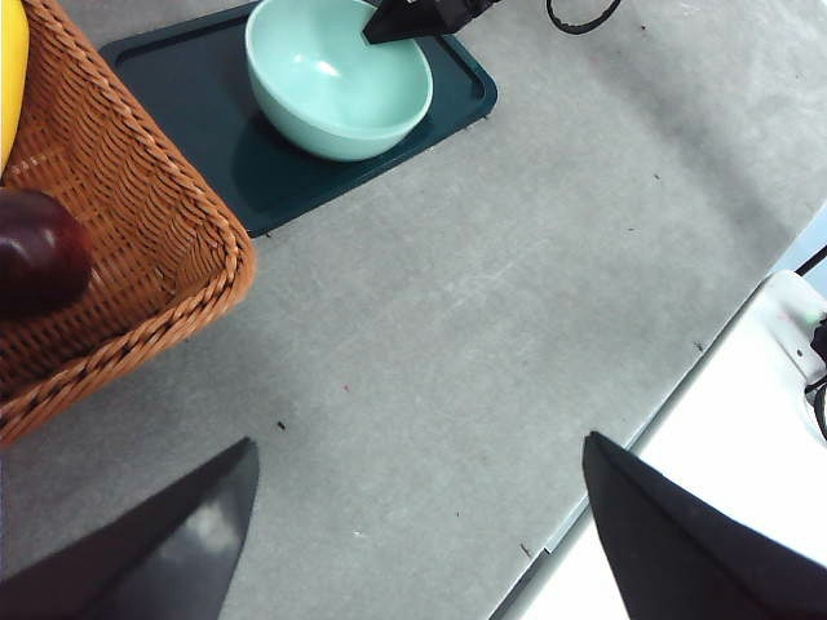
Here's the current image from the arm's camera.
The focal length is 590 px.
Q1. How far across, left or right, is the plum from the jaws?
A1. My estimate is 16.9 centimeters left.

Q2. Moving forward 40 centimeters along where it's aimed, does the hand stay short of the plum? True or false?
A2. False

